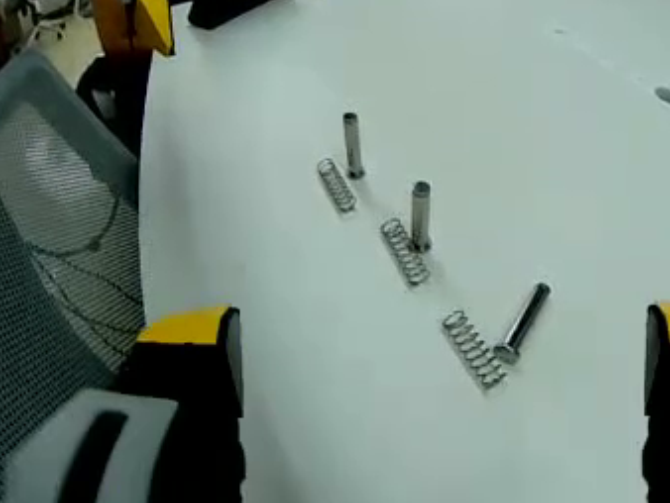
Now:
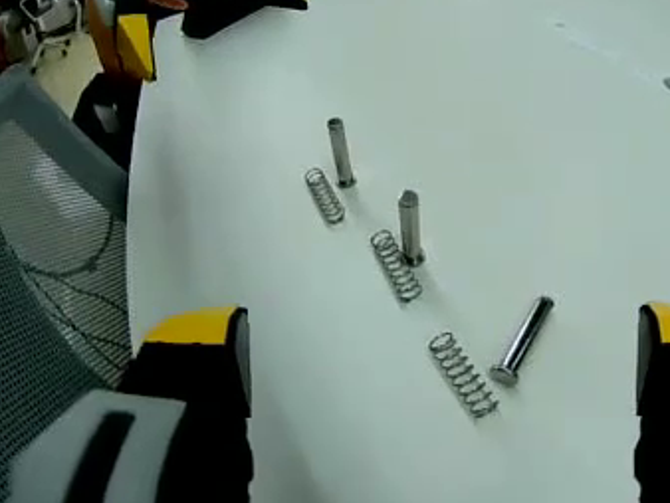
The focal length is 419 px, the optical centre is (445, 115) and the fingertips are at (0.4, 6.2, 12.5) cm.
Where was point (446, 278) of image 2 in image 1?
[452, 264]
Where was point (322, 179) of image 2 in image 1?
[333, 169]
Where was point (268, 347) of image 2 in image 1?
[280, 328]
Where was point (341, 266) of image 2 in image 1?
[351, 252]
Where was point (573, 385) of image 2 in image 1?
[570, 364]
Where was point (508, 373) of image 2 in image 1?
[510, 351]
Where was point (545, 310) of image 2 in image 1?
[543, 296]
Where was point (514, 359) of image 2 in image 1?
[514, 339]
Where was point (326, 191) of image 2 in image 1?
[337, 181]
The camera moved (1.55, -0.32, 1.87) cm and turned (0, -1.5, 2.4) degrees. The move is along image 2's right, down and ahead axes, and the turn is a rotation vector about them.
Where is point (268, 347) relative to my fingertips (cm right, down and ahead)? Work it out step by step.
In image 1: (280, 328)
Lens distortion: too large to triangulate
Depth by eye ≈ 20.2 cm
Right of the camera ≈ -10.3 cm
Down from the camera ≈ 13.6 cm
From the fingertips = (right, down, depth) − fingertips = (-10.3, 13.6, 20.2) − (0.4, 6.2, 12.5) = (-10.7, 7.4, 7.7) cm
Between the fingers? no
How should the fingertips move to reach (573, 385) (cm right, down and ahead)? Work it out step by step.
In image 1: (570, 364)
Lens distortion: too large to triangulate
Depth by eye ≈ 18.6 cm
Right of the camera ≈ 7.0 cm
Down from the camera ≈ 14.7 cm
From the fingertips = (right, down, depth) − fingertips = (7.0, 14.7, 18.6) − (0.4, 6.2, 12.5) = (6.6, 8.5, 6.1) cm
Between the fingers? no
